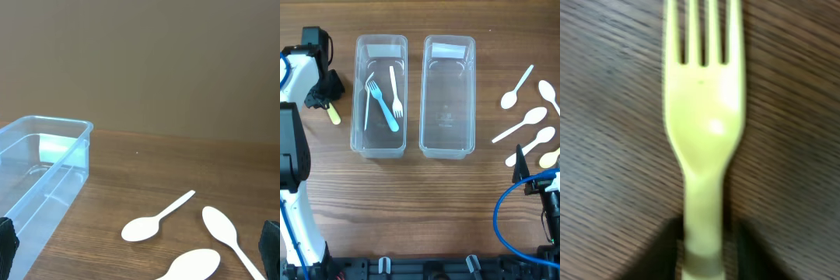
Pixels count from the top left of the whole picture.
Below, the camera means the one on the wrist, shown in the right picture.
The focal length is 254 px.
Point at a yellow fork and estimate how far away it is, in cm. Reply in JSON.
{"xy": [702, 109], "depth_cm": 8.2}
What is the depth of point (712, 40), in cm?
7.8
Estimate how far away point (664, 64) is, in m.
0.09
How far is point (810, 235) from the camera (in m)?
0.10
